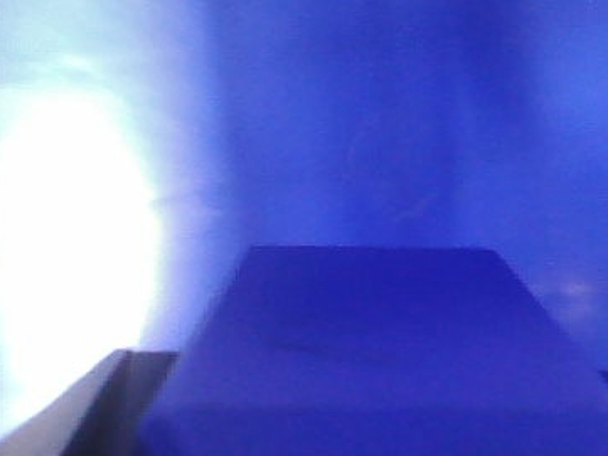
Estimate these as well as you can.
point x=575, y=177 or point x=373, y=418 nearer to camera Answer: point x=373, y=418
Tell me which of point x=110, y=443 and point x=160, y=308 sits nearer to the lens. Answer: point x=110, y=443
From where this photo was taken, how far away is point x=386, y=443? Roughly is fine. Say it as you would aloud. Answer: three inches
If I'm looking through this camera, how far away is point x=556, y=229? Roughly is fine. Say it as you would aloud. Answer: seven inches
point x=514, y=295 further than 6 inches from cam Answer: no
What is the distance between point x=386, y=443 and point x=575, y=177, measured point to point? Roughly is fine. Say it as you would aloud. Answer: four inches
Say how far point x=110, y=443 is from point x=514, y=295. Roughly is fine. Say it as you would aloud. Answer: two inches
